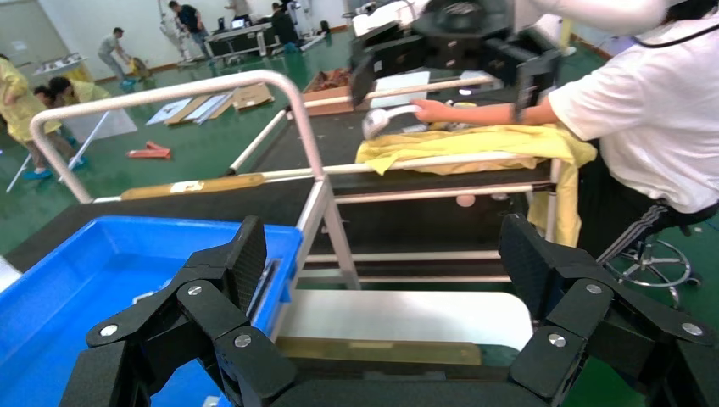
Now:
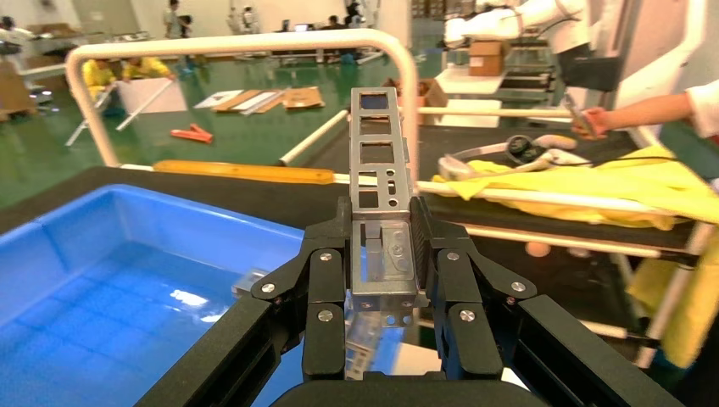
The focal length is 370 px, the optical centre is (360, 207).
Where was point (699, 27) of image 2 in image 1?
out of view
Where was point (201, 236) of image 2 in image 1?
[166, 240]
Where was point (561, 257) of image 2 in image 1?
[484, 203]
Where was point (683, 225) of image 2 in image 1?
[544, 163]
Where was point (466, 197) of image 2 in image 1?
[381, 172]
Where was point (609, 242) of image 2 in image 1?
[496, 186]
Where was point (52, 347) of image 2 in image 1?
[89, 320]
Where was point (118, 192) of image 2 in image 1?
[102, 221]
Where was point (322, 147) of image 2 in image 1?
[267, 148]
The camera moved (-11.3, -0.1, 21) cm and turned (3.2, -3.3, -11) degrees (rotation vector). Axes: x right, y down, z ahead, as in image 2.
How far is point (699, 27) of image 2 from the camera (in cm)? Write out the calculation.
Same point in image 1: out of view, so can't triangulate
Depth by eye: about 133.3 cm
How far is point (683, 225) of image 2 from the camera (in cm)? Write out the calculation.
Same point in image 1: (544, 163)
Lens distortion: small
Corrected for the turn = (544, 163) rotated by (-3.2, 3.3, 11) degrees = (574, 222)
Parallax in x = 574 - 683 = -109 px
Pixels from centre = 574 - 360 = 214 px
Depth = (focal length * move right - pixels from centre * move ahead) / parallax = (370 * (-11.3) - 214 * 21) / (-109) = (-4181 - 4494) / (-109) = -8675 / (-109) = 79.6 cm
